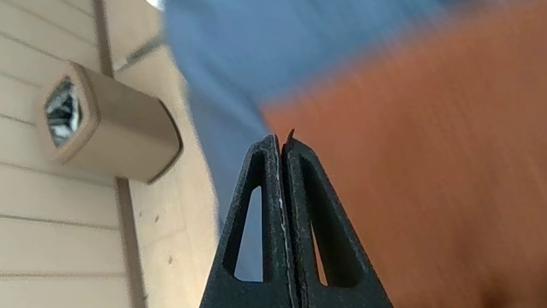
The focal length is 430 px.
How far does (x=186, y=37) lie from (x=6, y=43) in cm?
87.9

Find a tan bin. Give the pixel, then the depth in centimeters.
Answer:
[109,130], 89.3 centimeters

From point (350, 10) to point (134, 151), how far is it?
80.1 centimetres

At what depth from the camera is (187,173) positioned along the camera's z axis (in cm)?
107.2

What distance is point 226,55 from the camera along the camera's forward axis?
321mm

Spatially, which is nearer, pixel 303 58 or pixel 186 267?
pixel 303 58

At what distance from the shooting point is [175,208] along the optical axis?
1.067m

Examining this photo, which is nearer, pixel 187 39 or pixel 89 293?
pixel 187 39

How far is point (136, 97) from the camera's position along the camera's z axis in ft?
3.458

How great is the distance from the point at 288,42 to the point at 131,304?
2.953 feet

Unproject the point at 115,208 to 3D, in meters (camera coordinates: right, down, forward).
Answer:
(-0.403, 0.140, 1.072)

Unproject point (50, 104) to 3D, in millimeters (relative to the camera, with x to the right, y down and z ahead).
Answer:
(-506, -111, 951)

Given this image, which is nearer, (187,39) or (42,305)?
(187,39)

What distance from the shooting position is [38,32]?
43.64 inches

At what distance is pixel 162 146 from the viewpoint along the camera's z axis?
1.014m

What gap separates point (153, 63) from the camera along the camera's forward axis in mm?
1214

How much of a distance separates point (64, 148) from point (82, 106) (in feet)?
0.327

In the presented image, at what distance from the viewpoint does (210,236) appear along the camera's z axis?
1002 millimetres
